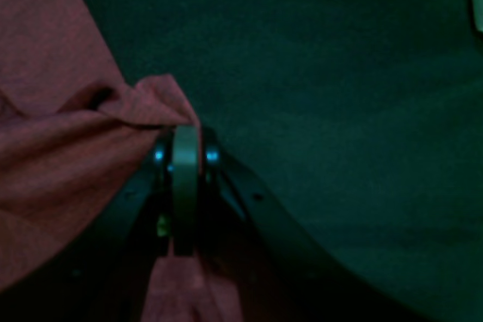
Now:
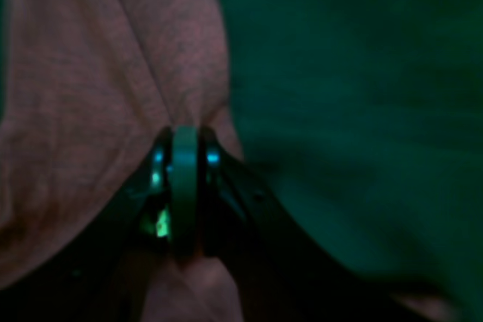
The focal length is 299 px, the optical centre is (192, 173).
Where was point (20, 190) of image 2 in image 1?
out of view
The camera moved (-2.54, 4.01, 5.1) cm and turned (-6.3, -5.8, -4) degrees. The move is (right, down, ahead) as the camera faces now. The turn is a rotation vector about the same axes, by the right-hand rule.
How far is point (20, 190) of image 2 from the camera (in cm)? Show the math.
In image 1: out of view, so can't triangulate
Depth ≈ 13.2 cm
